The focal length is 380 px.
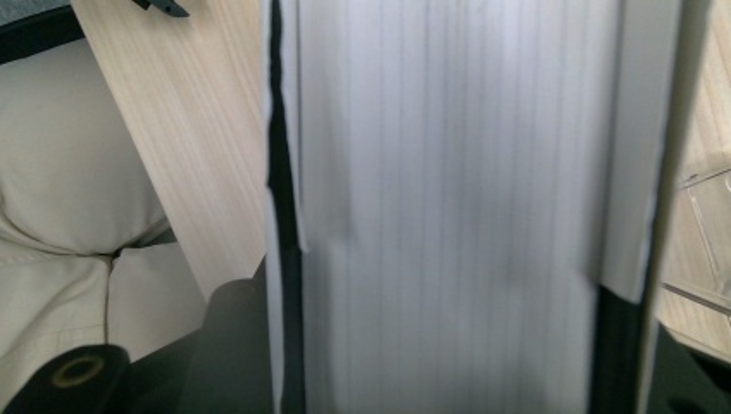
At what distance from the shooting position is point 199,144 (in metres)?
0.245

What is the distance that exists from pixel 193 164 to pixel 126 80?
0.069m

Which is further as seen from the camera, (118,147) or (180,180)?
(118,147)

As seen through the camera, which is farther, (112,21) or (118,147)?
(118,147)

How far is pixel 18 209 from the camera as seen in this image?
304 millimetres

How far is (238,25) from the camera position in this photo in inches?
9.37

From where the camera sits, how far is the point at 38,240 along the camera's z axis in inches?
12.57

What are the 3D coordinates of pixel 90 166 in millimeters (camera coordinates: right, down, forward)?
(-236, -34, 319)

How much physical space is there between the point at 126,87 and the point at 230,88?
68 millimetres

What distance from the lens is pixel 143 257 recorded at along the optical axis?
1.211ft

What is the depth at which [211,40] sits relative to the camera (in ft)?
0.784

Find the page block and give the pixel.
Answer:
(449, 207)

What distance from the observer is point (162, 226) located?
15.19 inches

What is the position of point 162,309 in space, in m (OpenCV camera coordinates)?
(-0.184, 0.094, 0.340)

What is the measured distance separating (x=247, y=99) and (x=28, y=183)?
8.42 inches

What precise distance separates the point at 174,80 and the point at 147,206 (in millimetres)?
164

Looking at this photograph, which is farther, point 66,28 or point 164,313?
point 66,28

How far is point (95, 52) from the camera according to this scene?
240 mm
